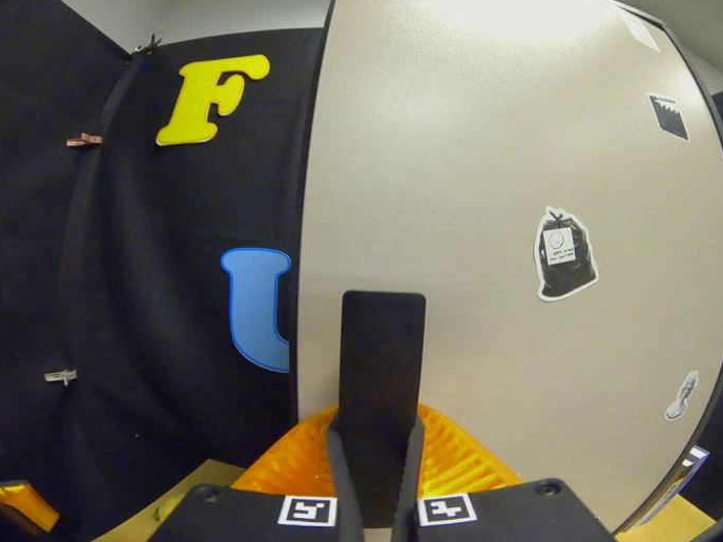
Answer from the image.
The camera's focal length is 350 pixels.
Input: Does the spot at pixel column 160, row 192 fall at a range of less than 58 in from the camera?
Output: yes
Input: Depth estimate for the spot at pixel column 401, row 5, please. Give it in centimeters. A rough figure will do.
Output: Roughly 14 cm from the viewpoint.
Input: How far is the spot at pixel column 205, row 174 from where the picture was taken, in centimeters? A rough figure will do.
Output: Close to 62 cm.
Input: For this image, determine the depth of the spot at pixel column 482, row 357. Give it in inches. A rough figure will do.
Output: Roughly 6 in.
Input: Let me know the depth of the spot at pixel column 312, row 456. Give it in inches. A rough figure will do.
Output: It's 4 in away.
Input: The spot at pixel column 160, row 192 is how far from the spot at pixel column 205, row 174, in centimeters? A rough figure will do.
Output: Straight line: 12 cm.
